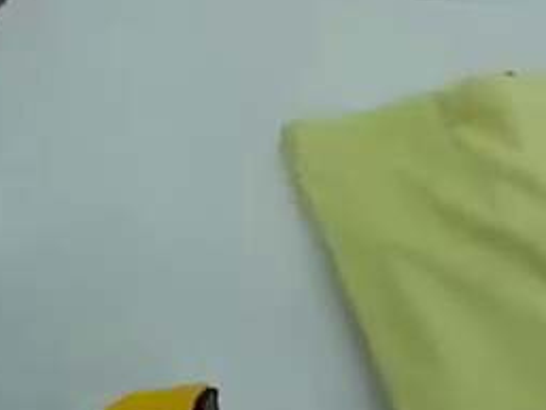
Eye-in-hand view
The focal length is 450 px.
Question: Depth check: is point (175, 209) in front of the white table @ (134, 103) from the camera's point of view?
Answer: Yep

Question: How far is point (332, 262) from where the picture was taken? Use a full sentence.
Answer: From the viewpoint of this photo, point (332, 262) is 184 millimeters away.

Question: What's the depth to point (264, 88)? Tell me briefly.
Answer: The camera depth at point (264, 88) is 262 millimeters.

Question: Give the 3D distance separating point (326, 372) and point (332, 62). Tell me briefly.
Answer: Point (326, 372) and point (332, 62) sit about 190 millimeters from each other.

